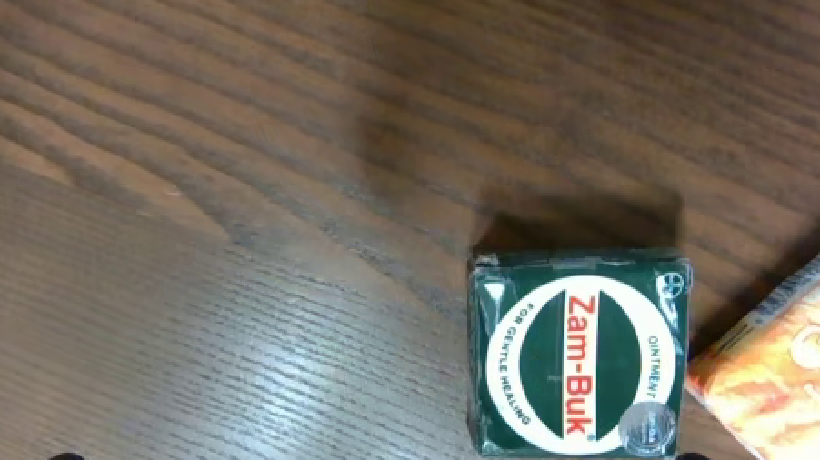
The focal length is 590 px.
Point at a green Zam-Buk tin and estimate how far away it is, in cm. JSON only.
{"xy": [579, 313], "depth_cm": 17.2}
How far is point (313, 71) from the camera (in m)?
0.192
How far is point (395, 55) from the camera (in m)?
0.188
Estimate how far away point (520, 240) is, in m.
0.195
